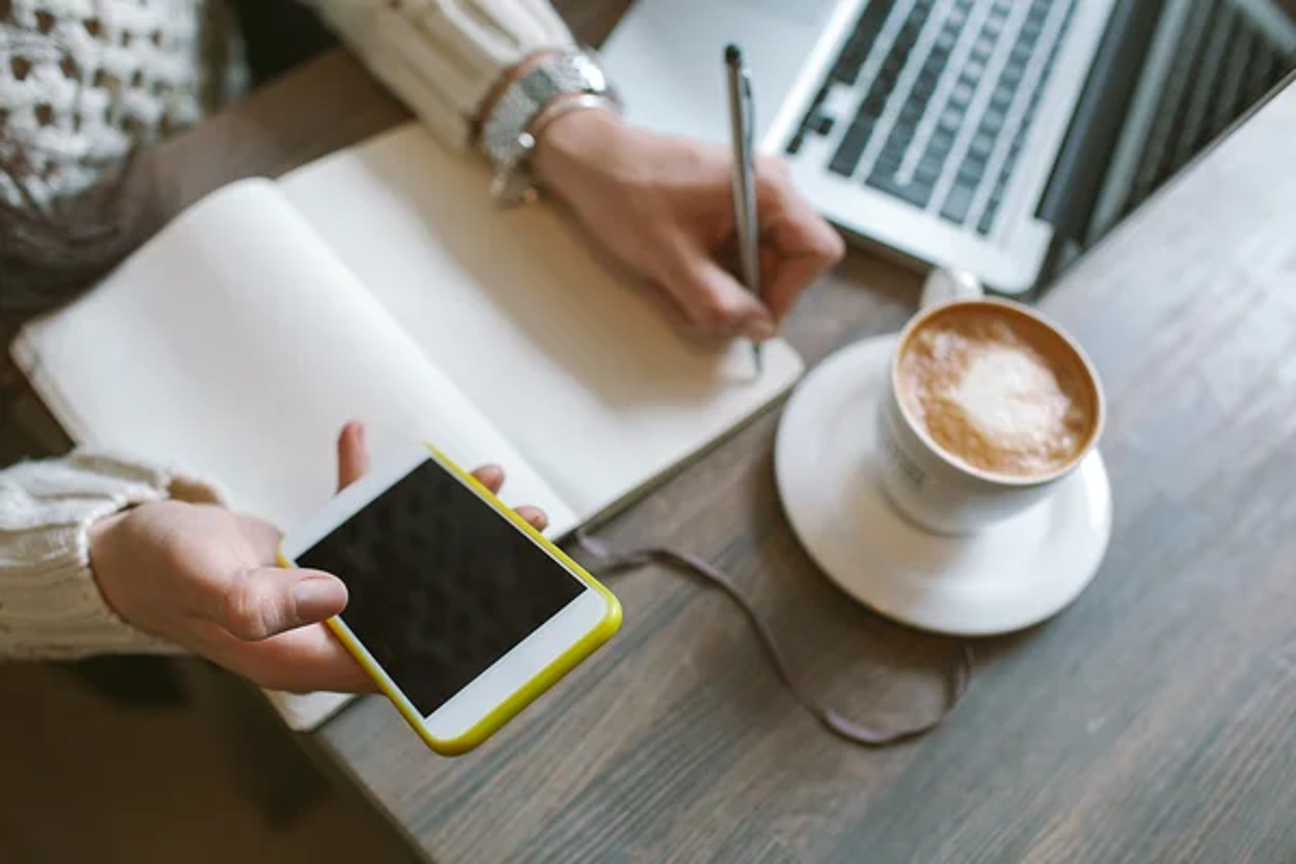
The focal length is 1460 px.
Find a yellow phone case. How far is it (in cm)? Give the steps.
Pixel: (534, 683)
Edges: (405, 718), (573, 562)
Size in pixels = √((573 - 405)² + (718 - 562)²) = 229 px
Physical size ≈ 7.2 cm
Distance = focal length · physical size / size in pixels = 1460 · 7.2 / 229 = 45.9 cm
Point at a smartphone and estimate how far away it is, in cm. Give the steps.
Pixel: (450, 599)
Edges: (338, 495), (549, 685)
Size in pixels = √((549 - 338)² + (685 - 495)²) = 284 px
Physical size ≈ 9.3 cm
Distance = focal length · physical size / size in pixels = 1460 · 9.3 / 284 = 47.8 cm
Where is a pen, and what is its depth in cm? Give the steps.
Pixel: (746, 176)
Edges: (737, 46), (759, 370)
Size in pixels = √((759 - 737)² + (370 - 46)²) = 325 px
Physical size ≈ 11.8 cm
Distance = focal length · physical size / size in pixels = 1460 · 11.8 / 325 = 53.0 cm
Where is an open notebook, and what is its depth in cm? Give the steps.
Pixel: (383, 346)
Edges: (27, 327), (798, 372)
Size in pixels = √((798 - 27)² + (372 - 327)²) = 772 px
Physical size ≈ 30.5 cm
Distance = focal length · physical size / size in pixels = 1460 · 30.5 / 772 = 57.7 cm
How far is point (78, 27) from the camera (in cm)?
57.8
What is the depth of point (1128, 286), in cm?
62.3
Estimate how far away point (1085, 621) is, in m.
0.550
